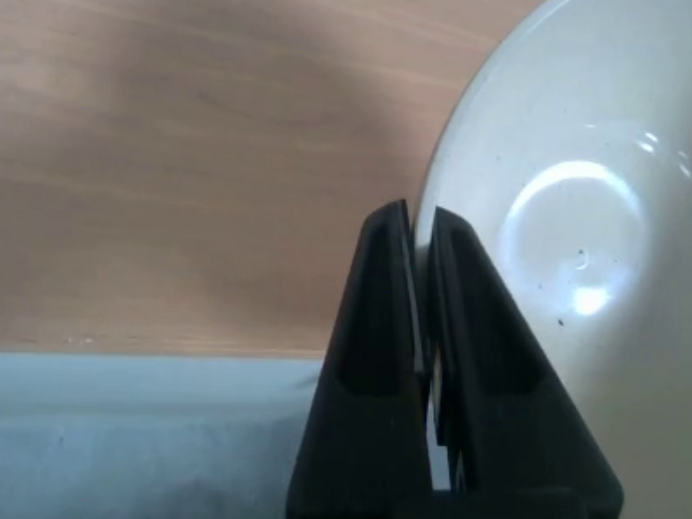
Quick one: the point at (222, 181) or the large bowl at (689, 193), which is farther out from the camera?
the point at (222, 181)

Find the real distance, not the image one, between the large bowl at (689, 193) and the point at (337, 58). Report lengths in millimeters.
167 mm

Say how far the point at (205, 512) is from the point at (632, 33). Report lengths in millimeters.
919 mm

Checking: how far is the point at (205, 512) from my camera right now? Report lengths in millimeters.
882 mm

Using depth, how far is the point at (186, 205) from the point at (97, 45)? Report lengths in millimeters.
74 mm

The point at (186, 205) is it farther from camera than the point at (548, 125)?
yes

